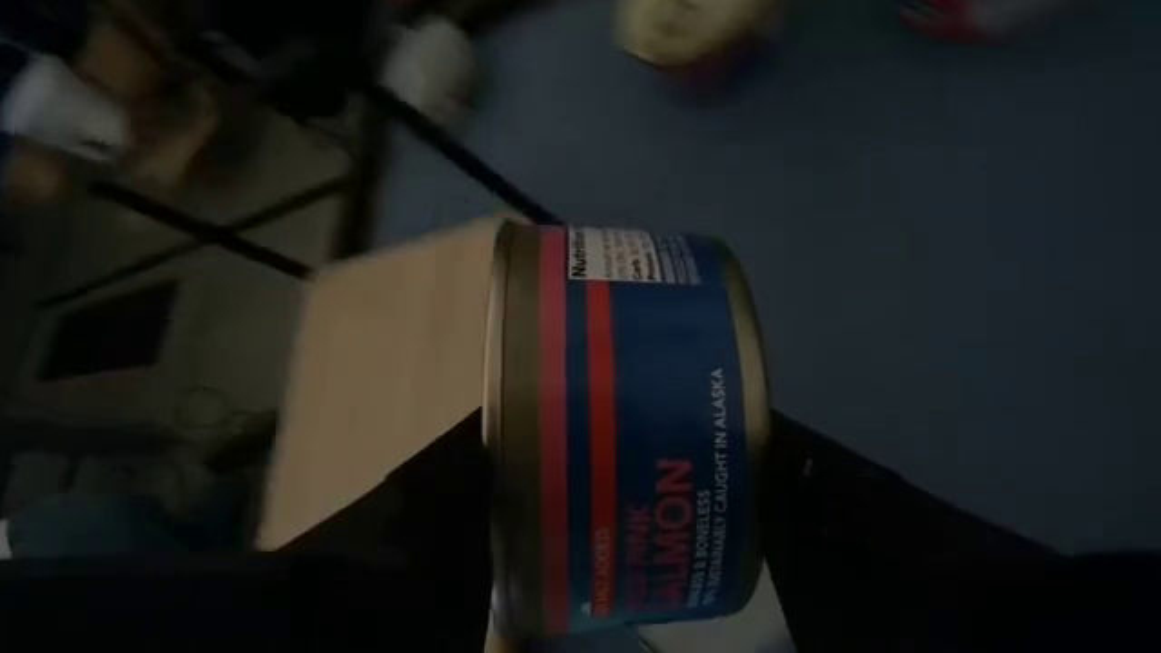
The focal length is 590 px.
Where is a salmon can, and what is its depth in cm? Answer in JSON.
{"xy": [626, 409], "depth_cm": 8.7}
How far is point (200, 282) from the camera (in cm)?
260.3
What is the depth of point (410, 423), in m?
0.323
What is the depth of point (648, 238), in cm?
10.9
